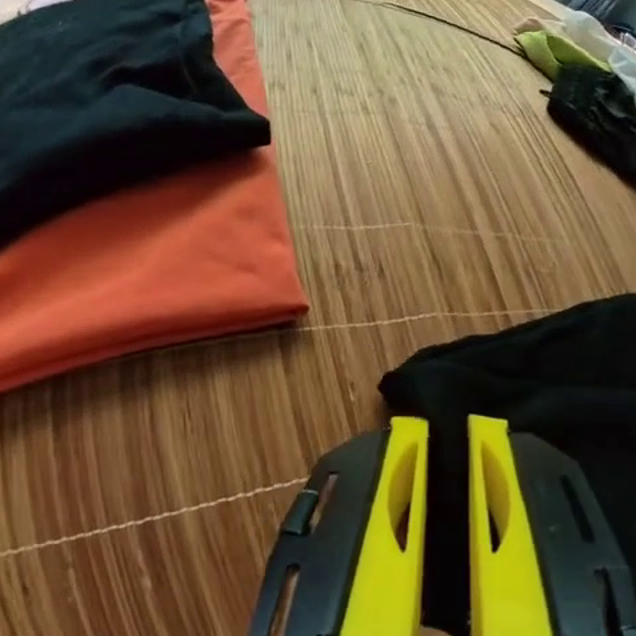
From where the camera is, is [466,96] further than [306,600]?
Yes

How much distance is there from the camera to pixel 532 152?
307 millimetres

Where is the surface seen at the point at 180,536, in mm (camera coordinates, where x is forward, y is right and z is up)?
(127, -58, -77)

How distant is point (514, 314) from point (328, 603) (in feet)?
0.65

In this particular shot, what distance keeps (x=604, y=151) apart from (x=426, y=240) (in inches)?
13.20

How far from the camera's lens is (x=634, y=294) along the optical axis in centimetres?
23.1

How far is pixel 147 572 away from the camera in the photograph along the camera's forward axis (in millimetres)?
118

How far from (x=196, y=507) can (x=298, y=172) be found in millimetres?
180

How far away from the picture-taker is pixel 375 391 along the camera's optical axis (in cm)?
16.9

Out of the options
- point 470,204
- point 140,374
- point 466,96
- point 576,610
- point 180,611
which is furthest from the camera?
point 466,96

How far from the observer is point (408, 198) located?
9.12 inches

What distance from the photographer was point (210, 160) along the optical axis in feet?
0.65

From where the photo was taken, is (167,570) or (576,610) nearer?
(576,610)

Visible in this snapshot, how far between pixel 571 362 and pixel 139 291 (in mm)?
227

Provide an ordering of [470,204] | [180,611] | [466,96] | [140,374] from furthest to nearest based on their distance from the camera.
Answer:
[466,96], [470,204], [140,374], [180,611]

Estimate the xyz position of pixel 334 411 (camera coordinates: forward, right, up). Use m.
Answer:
(0.161, 0.006, -0.040)

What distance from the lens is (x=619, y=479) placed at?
6.16 inches

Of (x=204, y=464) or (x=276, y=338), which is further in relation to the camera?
(x=276, y=338)

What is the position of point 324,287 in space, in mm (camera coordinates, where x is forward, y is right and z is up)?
(189, 3, 15)

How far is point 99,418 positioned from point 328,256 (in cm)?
12.9

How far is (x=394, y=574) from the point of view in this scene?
6.2cm

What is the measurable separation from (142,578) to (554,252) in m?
0.31

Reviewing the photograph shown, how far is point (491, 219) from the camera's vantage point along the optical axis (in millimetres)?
242
